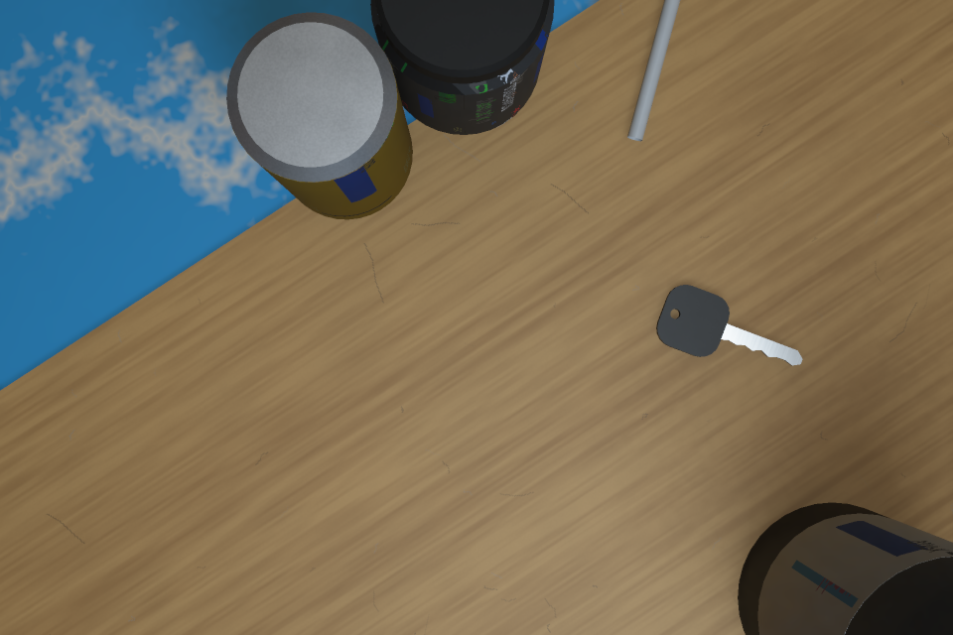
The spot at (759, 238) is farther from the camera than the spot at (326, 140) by 13.5 cm.
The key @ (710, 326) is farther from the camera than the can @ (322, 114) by 13.0 cm.
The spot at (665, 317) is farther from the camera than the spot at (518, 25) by 10.9 cm.
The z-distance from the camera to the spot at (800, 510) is 56.6 cm.
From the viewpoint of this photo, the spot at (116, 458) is 57.0 cm away.
